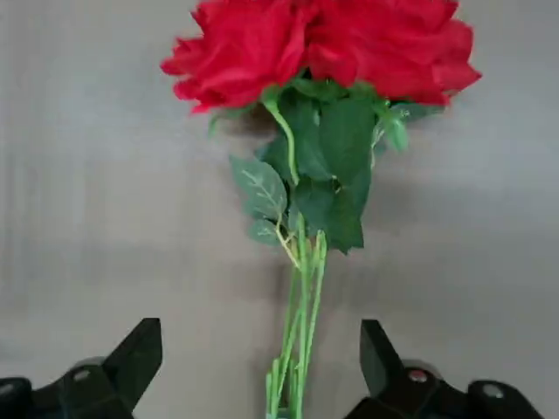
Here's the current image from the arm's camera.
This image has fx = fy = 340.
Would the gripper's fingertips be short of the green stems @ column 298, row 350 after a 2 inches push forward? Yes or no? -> Yes
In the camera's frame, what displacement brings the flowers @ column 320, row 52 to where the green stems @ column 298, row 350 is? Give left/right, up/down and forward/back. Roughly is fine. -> Left 0 inches / down 8 inches / forward 5 inches
